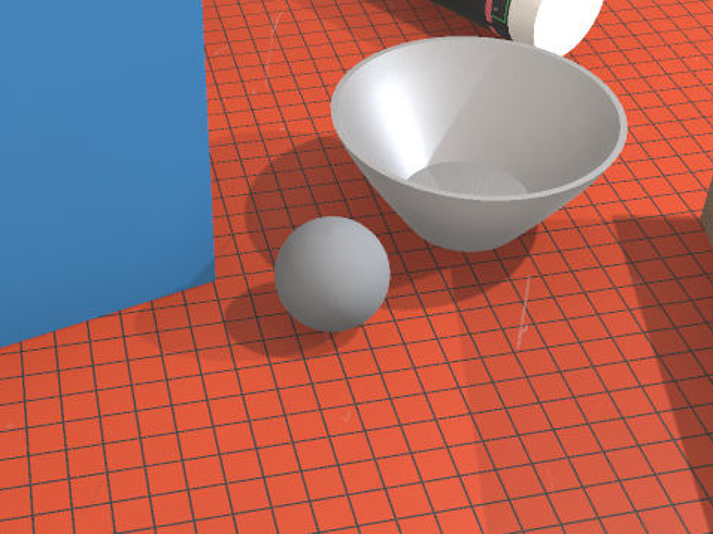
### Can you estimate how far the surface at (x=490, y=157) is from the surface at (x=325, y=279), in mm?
122

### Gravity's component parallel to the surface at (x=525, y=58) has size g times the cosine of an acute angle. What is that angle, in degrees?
25

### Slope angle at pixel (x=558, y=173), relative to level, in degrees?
56

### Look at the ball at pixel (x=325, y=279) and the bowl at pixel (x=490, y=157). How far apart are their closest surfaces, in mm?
16

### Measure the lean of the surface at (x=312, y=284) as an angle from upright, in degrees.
28

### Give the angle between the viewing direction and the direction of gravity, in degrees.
49

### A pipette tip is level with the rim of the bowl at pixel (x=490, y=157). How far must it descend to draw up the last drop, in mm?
41

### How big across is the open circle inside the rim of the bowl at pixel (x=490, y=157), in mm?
102

